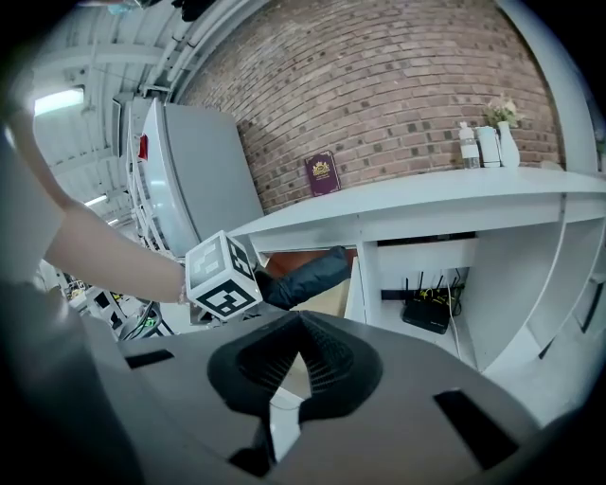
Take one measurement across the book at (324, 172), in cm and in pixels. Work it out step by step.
Real size ≈ 15.0 cm
Endpoints: (308, 177), (335, 170)
Apparent size = √((335 − 308)² + (177 − 170)²) = 28 px
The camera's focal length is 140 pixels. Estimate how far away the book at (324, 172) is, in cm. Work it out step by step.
Distance = focal length × real size ÷ apparent size = 140 × 15.0 ÷ 28 = 75.0 cm
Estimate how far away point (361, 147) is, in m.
0.624
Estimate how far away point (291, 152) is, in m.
0.795
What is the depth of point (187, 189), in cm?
55.5
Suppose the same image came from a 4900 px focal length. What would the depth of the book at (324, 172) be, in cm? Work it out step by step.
Distance = focal length × real size ÷ apparent size = 4900 × 15.0 ÷ 28 = 2625.0 cm
